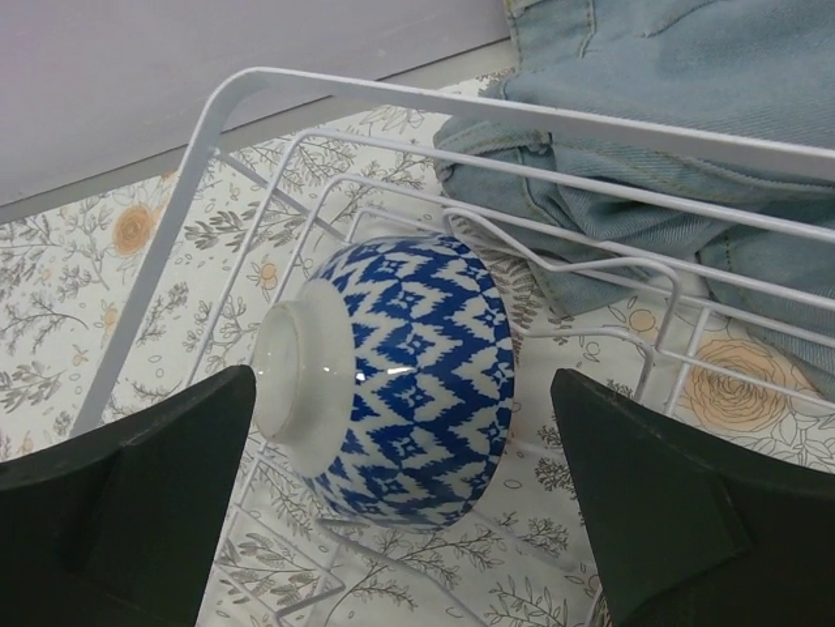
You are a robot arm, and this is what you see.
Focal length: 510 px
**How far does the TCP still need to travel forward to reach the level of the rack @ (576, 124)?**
Estimated 1.9 inches.

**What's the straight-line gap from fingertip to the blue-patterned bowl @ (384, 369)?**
The gap is 0.3 inches.

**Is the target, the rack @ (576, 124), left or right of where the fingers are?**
Pretty sure it's right.

